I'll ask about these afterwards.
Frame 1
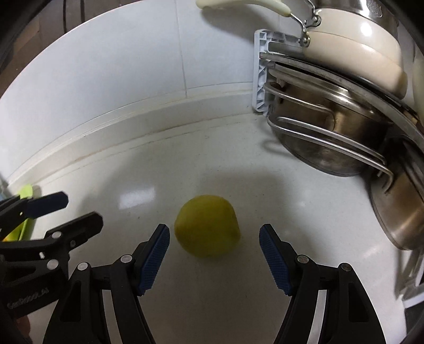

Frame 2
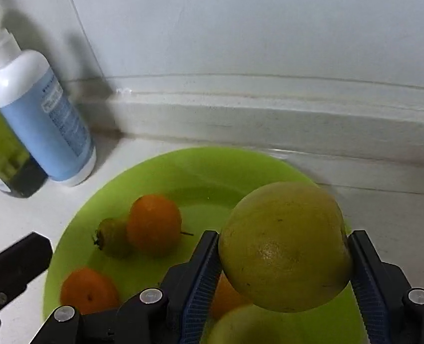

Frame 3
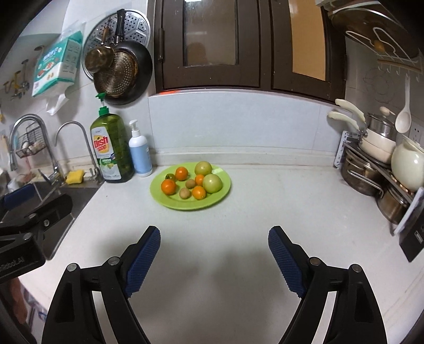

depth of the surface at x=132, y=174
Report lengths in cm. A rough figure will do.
51

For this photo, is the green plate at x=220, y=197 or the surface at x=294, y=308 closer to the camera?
surface at x=294, y=308

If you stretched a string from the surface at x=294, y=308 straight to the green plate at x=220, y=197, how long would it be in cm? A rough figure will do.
29

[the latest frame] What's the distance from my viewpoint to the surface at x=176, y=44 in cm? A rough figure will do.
40

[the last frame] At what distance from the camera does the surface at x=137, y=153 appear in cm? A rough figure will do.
46

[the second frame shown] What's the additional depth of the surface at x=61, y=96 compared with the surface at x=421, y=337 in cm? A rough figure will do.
19

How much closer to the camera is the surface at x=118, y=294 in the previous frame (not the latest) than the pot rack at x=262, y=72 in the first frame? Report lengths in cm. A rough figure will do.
3

